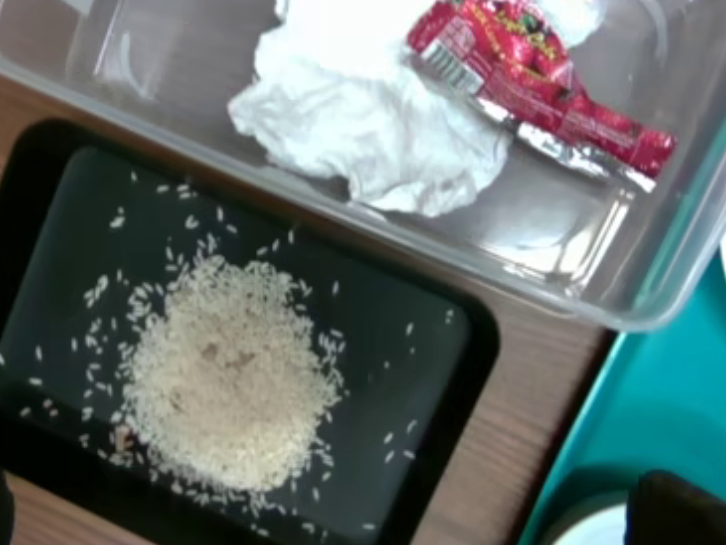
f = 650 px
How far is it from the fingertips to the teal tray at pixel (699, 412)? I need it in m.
0.315 meters
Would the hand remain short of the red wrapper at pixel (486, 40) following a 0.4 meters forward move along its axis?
No
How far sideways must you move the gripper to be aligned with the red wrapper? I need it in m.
0.080 meters right
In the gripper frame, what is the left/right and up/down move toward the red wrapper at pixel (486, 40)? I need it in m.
0.080 meters right, 0.034 meters up
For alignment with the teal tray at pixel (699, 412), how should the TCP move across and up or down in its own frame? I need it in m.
0.198 meters right, 0.144 meters down
